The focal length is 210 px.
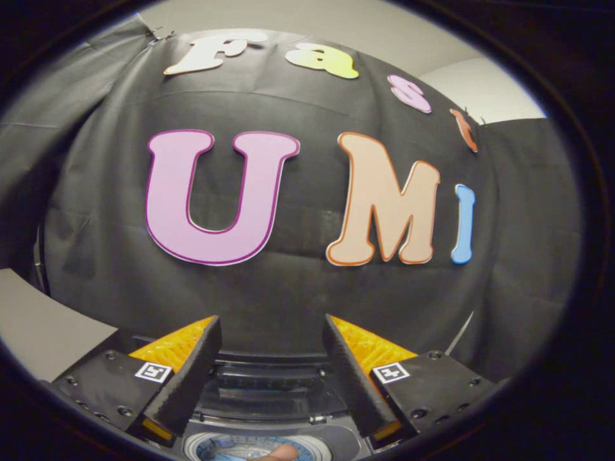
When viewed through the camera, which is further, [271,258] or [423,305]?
[423,305]

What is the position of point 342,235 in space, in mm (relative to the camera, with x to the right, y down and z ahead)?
(70, 11, 417)

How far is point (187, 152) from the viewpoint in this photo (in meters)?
0.339

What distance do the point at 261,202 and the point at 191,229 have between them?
5.77 inches

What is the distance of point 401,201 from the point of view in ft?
1.485

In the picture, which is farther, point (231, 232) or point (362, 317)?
point (362, 317)

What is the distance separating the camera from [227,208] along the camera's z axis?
36.6 centimetres

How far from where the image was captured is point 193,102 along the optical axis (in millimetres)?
334

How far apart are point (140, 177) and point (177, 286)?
276 millimetres

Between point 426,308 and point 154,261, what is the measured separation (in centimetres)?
70.4

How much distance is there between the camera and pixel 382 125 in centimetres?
45.2

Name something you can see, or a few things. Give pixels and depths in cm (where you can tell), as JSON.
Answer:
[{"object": "washing machine", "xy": [268, 390]}, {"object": "pale grey wall", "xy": [31, 320]}, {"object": "thin light rod", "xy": [459, 337]}, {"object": "black cloth wall", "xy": [275, 294], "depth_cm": 39.3}]

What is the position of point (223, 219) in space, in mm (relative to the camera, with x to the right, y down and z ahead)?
(-154, -25, 365)

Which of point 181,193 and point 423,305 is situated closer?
point 181,193

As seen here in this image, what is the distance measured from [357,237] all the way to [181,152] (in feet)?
1.340

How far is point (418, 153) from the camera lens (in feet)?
1.573

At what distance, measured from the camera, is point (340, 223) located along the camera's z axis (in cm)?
41.7

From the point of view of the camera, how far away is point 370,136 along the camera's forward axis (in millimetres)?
436
